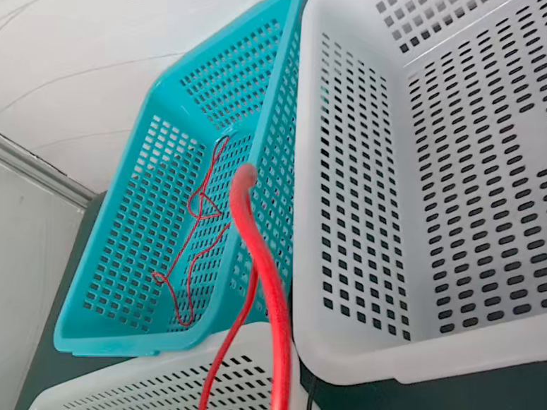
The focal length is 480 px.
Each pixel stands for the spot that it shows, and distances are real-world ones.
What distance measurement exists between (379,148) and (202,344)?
0.681ft

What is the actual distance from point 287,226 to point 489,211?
16.1 centimetres

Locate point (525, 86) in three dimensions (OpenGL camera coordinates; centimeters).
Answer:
(18.8, 8.0, -37.5)

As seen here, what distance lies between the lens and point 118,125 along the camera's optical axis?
0.740m

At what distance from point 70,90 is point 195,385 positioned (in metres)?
0.499

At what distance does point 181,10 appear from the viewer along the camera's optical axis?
55.0cm

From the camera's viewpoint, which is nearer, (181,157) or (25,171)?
(181,157)

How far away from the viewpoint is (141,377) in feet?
1.186

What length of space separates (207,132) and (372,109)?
0.949 feet

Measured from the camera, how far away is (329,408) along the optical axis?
35.2 cm

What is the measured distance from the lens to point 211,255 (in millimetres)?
545

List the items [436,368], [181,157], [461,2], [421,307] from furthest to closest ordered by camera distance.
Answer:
[181,157] > [461,2] > [421,307] > [436,368]

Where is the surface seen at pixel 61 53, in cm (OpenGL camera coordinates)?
(-27.7, 18.1, -63.6)

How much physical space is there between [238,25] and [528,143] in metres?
0.320

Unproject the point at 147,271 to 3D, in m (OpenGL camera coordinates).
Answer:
(-0.150, -0.076, -0.558)

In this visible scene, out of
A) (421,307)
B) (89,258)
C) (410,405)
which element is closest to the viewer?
(410,405)

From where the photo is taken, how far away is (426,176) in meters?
0.398

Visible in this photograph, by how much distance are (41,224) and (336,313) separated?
0.741 metres

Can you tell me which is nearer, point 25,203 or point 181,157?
point 181,157

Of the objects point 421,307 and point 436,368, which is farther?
point 421,307

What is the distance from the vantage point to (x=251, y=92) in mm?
594

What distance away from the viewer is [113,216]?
55.2 cm

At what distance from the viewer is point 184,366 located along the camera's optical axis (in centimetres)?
33.5
